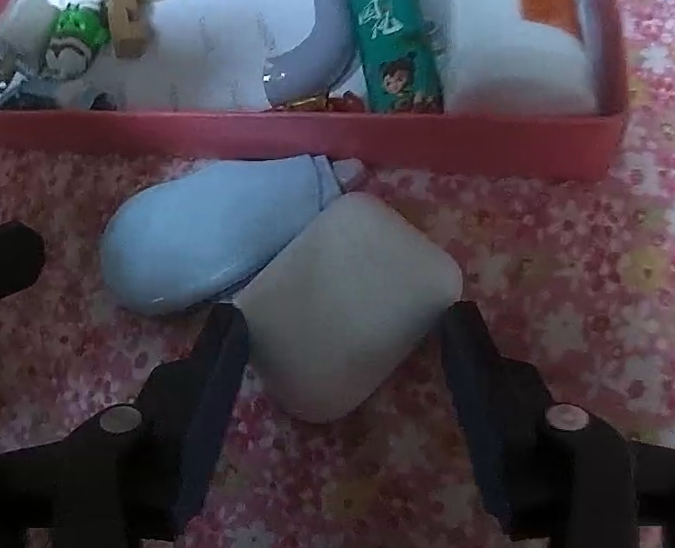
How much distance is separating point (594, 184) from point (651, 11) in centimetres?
7.7

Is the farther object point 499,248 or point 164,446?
point 499,248

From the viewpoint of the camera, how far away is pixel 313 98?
6.46 inches

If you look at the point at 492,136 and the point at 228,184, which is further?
the point at 228,184

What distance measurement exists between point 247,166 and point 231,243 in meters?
0.024

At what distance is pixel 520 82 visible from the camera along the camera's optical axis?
0.118m

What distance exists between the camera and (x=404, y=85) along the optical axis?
0.489 feet

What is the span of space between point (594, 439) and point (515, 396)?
1.8cm

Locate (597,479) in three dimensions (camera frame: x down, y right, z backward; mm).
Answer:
(31, 36, -67)

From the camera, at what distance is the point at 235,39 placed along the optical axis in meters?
0.191

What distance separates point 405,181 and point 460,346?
6.5 cm

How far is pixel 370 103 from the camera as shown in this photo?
0.157 metres

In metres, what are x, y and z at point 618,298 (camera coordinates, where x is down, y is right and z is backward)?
(0.009, 0.074, -0.130)

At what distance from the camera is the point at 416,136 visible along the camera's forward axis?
0.442 ft

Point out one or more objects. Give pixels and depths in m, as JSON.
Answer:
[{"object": "red box", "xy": [418, 146], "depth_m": 0.139}, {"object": "white case", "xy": [352, 304], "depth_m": 0.127}, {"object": "blue oval case", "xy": [207, 234], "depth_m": 0.153}, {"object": "white roll", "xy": [514, 45], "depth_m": 0.115}, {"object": "green tube", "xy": [391, 45], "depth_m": 0.153}]

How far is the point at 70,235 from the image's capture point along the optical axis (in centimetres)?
17.9

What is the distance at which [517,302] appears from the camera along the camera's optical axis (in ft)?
0.449

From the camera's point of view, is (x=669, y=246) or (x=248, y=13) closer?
(x=669, y=246)
